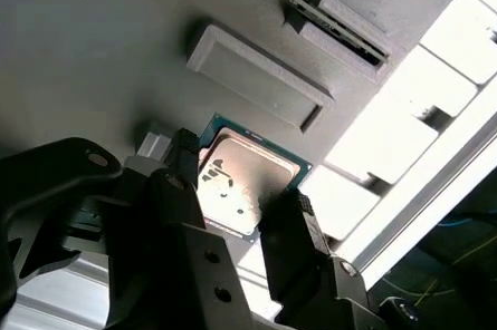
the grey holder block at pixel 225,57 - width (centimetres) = 1.8
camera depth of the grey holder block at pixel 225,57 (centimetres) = 16.3
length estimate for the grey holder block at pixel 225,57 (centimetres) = 5.5
